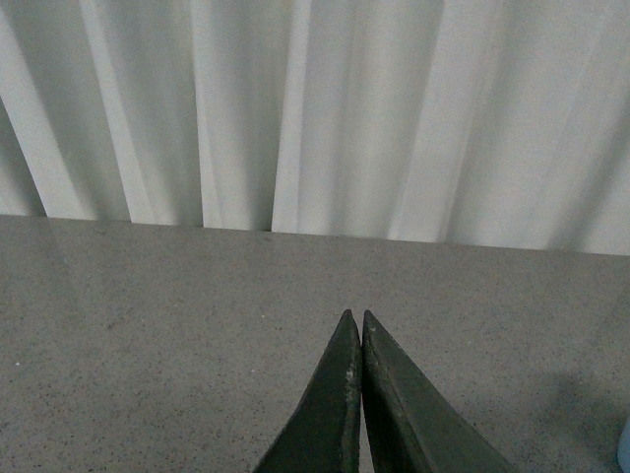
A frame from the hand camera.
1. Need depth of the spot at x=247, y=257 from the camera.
roughly 638 millimetres
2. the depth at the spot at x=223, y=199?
roughly 670 millimetres
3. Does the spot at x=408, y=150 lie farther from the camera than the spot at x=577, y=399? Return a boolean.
true
